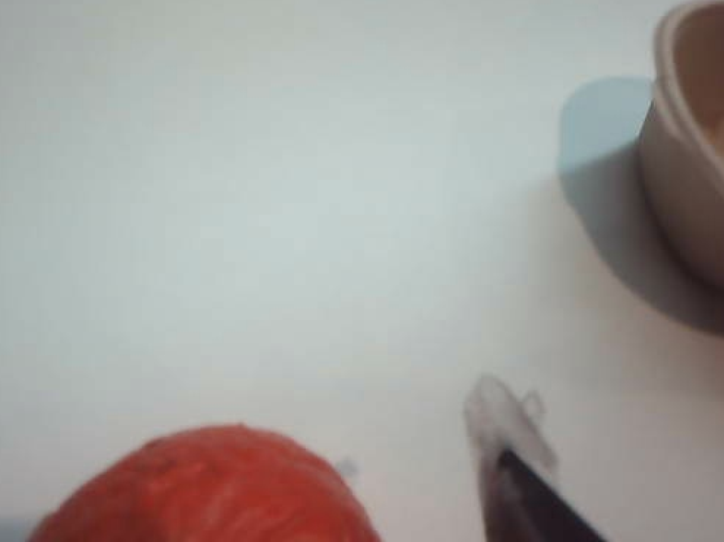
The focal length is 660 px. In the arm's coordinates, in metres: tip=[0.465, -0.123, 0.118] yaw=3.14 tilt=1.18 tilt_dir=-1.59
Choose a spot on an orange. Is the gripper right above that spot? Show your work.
Orange: at (214, 490)
Going straight down, the gripper lands at: (219, 491)
Gap right in the image ≈ -0.001 m
Gap up in the image ≈ 0.001 m
Image right, in the arm's axes = (cos(yaw), sin(yaw)) = (cos(3.14), sin(3.14)) = (-1.000, 0.002)
Image up, in the arm's axes = (-sin(yaw), cos(yaw)) = (-0.002, -1.000)
Move = gap right × image right + gap up × image up = -0.001 × (-1.000, 0.002) + 0.001 × (-0.002, -1.000) = (0.001, -0.001) m
Target = tip + move = (0.465, -0.123) + (0.001, -0.001) = (0.466, -0.124) m
Distance to move = √(0.001² + (-0.001)²) = 0.001 m
Lined up (within 0.02 m)? 0.001 < 0.02, so yes
